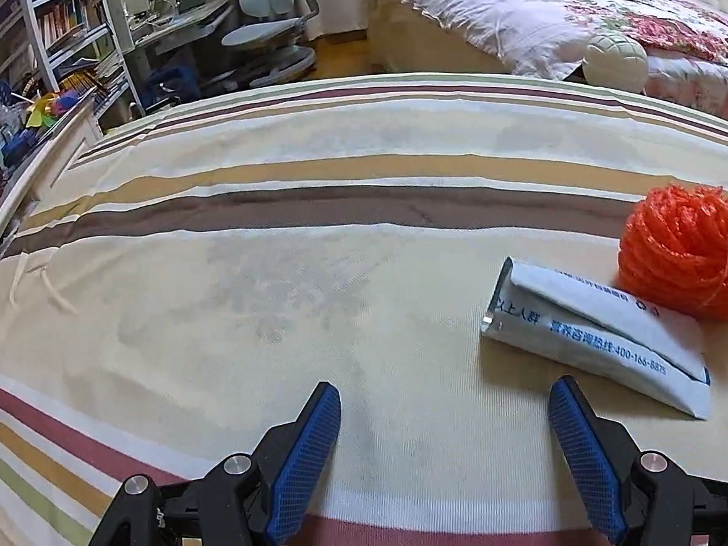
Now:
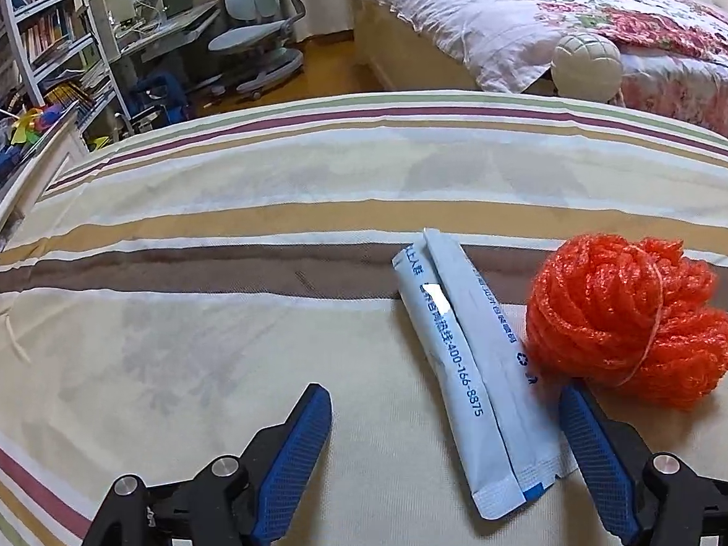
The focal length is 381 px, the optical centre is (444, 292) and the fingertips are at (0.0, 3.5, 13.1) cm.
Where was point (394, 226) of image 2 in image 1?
[497, 176]
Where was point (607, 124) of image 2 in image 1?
[649, 112]
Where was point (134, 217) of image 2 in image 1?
[204, 169]
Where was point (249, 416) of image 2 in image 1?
[387, 331]
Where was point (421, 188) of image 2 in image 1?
[512, 148]
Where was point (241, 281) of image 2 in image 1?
[356, 214]
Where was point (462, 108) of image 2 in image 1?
[525, 90]
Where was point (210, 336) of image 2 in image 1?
[324, 264]
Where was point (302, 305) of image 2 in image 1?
[427, 234]
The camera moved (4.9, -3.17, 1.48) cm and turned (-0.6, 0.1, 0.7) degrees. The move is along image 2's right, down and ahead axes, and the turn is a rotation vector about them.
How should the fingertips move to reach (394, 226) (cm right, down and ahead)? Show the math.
In image 1: (497, 176)
Lens distortion: small
Corrected for the turn = (497, 176) rotated by (0.6, -0.1, -0.7) degrees = (495, 171)
Shift in x = 495 - 394 = 101 px
Pixels from centre = 495 - 444 = 51 px
Depth = (focal length * move right - pixels from centre * move ahead) / shift = (381 * 4.9 - 51 * 1.48) / 101 = (1866.9 - 75.48) / 101 = 1791.42 / 101 = 17.7 cm
Right of the camera = (x - centre x) * depth / focal length = (394 - 444) * 17.7 / 381 = -2.3 cm
Down from the camera = (y - centre y) * depth / focal length = (226 - 292) * 17.7 / 381 = -3.1 cm
From the fingertips = (right, down, depth) - fingertips = (-2.3, -3.1, 17.7) - (0.0, 3.5, 13.1) = (-2.3, -6.6, 4.6) cm
Between the fingers? no
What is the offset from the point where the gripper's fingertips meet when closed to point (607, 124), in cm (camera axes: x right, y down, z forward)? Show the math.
In image 1: (649, 112)
Lens distortion: too large to triangulate
Estimated depth ~ 23.6 cm
Right of the camera ~ 11.7 cm
Down from the camera ~ -12.1 cm
From the fingertips = (right, down, depth) - fingertips = (11.7, -12.1, 23.6) - (0.0, 3.5, 13.1) = (11.7, -15.6, 10.5) cm
Between the fingers? no
